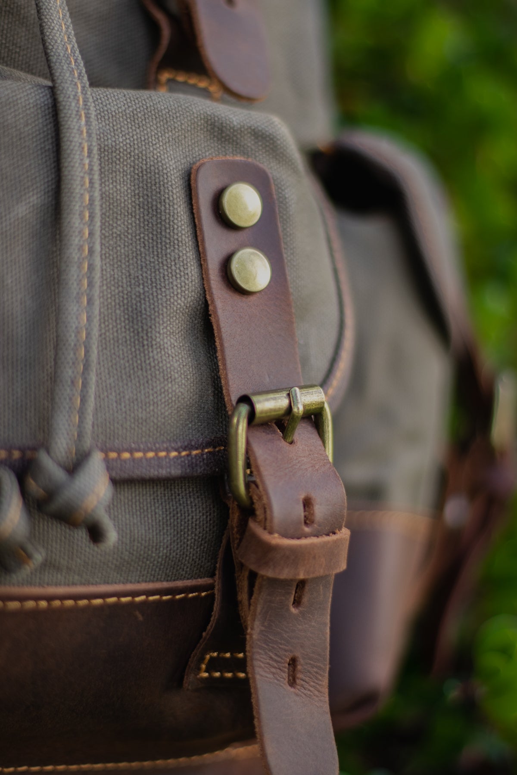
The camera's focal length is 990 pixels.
Query: how far apart the cord knot at (74, 494) and the brown leather patch at (235, 311)
Roughly is fine.
Result: Approx. 9 centimetres
Query: how far apart the spot at (304, 20) and the antique brass buckle at (273, 413)
Roughly is fine.
Result: Approx. 24 centimetres
Query: how far apart the spot at (182, 30) and the spot at (104, 195)
Roughly is fine.
Result: Approx. 10 centimetres
